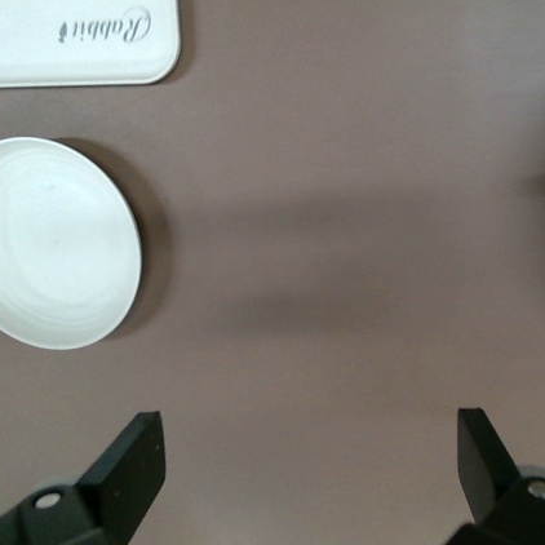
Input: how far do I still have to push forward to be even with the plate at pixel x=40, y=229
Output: 32.6 centimeters
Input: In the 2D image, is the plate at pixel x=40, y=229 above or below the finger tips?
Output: above
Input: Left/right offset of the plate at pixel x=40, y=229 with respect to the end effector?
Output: 28.1 centimeters to the left
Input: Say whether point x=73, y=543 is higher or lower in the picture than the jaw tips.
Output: lower
